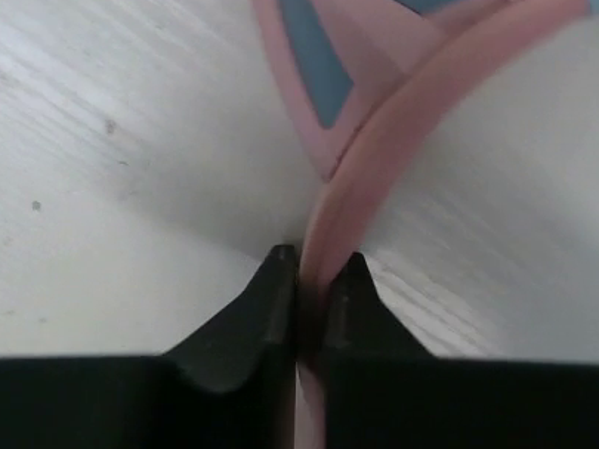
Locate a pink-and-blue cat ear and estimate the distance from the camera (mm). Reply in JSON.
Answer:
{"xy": [342, 14], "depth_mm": 102}

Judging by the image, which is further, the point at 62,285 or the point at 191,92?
the point at 62,285

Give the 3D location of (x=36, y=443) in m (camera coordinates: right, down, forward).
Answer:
(-0.014, 0.012, 0.034)

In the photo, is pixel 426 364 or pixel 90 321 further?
pixel 90 321

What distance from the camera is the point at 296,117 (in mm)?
125

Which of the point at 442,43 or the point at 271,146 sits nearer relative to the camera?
the point at 442,43

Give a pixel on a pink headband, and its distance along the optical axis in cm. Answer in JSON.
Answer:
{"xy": [379, 146], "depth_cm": 11.4}

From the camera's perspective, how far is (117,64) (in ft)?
0.418

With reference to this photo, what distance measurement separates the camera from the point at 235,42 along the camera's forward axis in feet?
0.408

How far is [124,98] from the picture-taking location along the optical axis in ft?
0.429

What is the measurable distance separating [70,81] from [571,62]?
0.111m

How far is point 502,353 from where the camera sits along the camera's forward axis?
6.32 inches

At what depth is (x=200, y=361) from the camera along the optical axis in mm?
77

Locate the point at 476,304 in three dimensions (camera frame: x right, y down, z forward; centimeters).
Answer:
(4.7, 2.2, 15.3)

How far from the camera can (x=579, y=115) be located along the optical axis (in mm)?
129

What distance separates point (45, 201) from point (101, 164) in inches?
0.69

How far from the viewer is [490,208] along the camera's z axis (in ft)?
0.462
